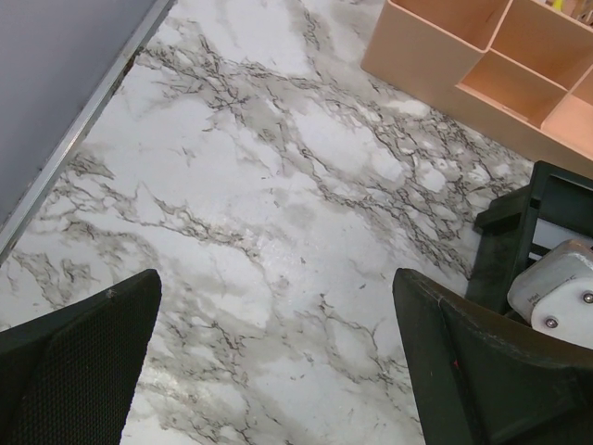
nearest to cam (point 375,320|point 14,392)	Point 14,392
closest to lens, point 566,282 or point 488,295	Point 566,282
depth of point 98,304	10.5 centimeters
point 130,298 distance from lens	12.1 centimeters
point 556,425 depth value	6.0 centimeters
